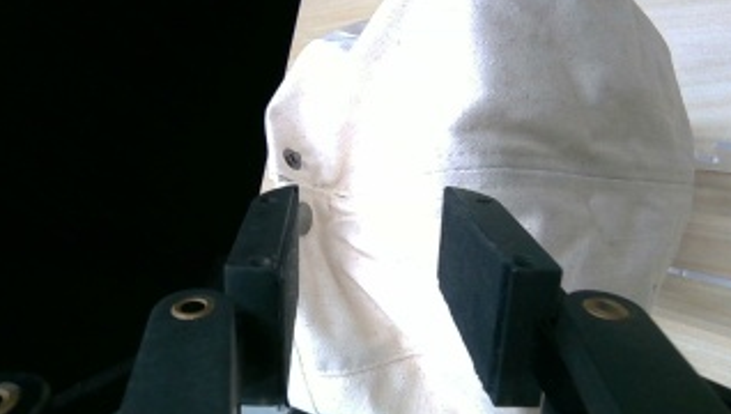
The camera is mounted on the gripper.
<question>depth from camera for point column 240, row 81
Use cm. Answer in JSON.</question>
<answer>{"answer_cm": 115.1}</answer>
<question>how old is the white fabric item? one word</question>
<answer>Unknown</answer>
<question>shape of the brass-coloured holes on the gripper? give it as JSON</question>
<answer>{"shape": "round"}</answer>
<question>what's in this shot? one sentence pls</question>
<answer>A dark two-finger gripper is over a piece of off-white fabric with stitched seams, lying on a light wood-look surface, with a black area on the left.</answer>
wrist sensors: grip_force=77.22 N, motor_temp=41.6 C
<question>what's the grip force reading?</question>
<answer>77.22 N</answer>
